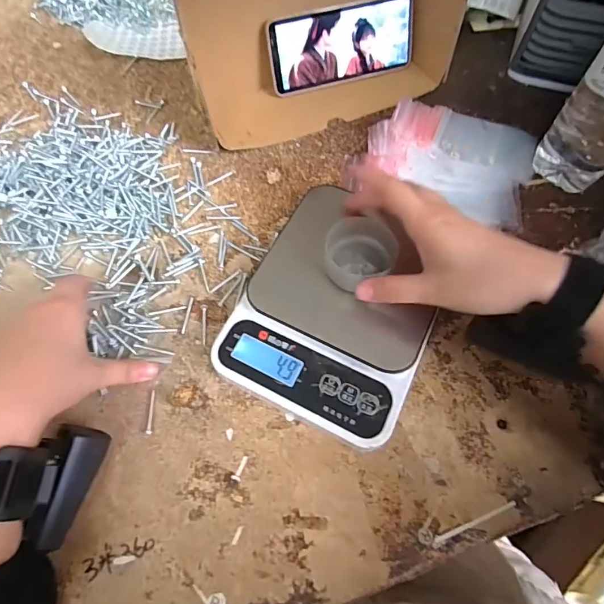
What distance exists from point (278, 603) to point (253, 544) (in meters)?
0.035

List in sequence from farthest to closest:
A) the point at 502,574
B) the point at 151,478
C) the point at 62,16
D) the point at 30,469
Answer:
the point at 62,16
the point at 502,574
the point at 151,478
the point at 30,469

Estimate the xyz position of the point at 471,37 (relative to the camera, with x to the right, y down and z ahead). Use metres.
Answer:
(0.216, -0.339, 0.535)

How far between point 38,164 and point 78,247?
0.093 m

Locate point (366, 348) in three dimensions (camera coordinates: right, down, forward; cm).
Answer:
(4.7, 3.4, 32.5)

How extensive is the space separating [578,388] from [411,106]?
0.312 metres

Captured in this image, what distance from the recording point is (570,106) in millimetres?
378

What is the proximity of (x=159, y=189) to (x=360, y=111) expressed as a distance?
0.782 ft

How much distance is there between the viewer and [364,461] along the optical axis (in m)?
0.320

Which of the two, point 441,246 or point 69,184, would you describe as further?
point 69,184

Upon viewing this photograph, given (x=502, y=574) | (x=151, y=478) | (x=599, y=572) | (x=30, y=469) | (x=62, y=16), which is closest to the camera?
(x=30, y=469)

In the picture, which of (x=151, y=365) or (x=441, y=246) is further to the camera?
(x=151, y=365)

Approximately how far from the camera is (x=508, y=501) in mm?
309

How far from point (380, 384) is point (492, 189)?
9.19 inches

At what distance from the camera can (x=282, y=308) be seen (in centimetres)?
33.6

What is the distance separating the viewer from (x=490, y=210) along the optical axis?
0.408 metres

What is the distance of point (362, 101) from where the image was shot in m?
0.474

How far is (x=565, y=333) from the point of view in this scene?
0.260m

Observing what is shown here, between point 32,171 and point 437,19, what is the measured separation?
1.452 ft

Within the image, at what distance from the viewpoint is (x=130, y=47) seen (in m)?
0.513

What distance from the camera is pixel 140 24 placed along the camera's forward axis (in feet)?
1.764

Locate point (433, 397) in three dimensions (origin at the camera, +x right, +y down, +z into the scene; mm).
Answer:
(100, 72, 340)

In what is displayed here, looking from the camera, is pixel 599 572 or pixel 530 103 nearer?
pixel 530 103
